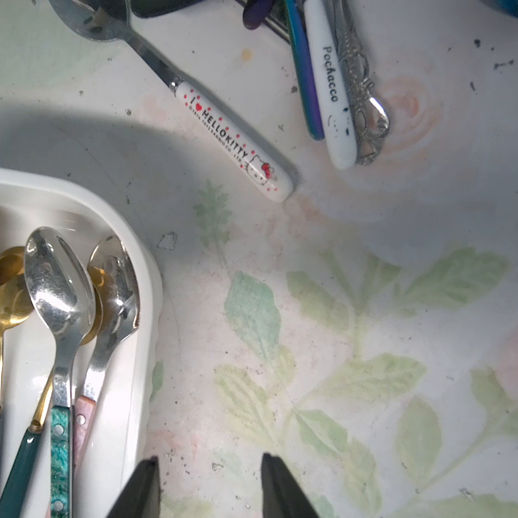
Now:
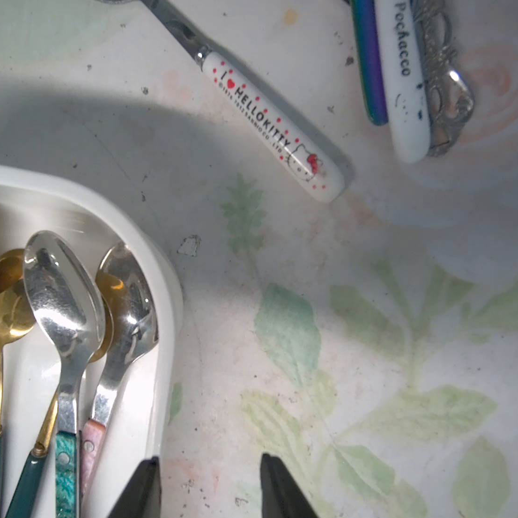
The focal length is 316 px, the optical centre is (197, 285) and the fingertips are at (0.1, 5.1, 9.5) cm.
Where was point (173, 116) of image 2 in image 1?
[152, 133]
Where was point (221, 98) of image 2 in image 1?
[192, 118]
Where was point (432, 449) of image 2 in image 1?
[377, 409]
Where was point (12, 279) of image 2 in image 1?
[12, 272]
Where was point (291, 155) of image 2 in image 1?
[248, 164]
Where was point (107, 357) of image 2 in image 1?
[96, 340]
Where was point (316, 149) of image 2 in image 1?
[269, 159]
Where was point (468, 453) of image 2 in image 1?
[406, 411]
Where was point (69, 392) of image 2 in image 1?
[63, 374]
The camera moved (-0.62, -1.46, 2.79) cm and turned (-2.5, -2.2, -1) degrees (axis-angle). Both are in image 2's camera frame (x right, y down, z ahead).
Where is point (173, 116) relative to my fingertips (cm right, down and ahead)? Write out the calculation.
In image 1: (152, 133)
Lens distortion: small
Without the rotation = (152, 133) rotated by (2.5, 2.2, 1) degrees = (166, 116)
Parallax in x = 166 - 173 = -7 px, too small to triangulate
Depth ≈ 15.7 cm
Right of the camera ≈ -1.2 cm
Down from the camera ≈ -7.8 cm
From the fingertips = (right, down, depth) - fingertips = (-1.2, -7.8, 15.7) - (0.1, 5.1, 9.5) = (-1.3, -12.9, 6.2) cm
Between the fingers? no
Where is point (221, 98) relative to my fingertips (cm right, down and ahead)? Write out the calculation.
In image 1: (192, 118)
Lens distortion: small
Without the rotation = (192, 118) rotated by (2.5, 2.2, 1) degrees = (207, 100)
Parallax in x = 207 - 221 = -14 px
Pixels from centre = 207 - 197 = 10 px
Depth = (focal length · move right - pixels from centre · move ahead) / parallax = (316 · (-0.62) - 10 · 2.79) / (-14) = (-195.92 - 27.9) / (-14) = -223.82 / (-14) = 16.0 cm
Right of the camera ≈ 1.2 cm
Down from the camera ≈ -8.9 cm
From the fingertips = (right, down, depth) - fingertips = (1.2, -8.9, 16.0) - (0.1, 5.1, 9.5) = (1.1, -14.0, 6.5) cm
Between the fingers? no
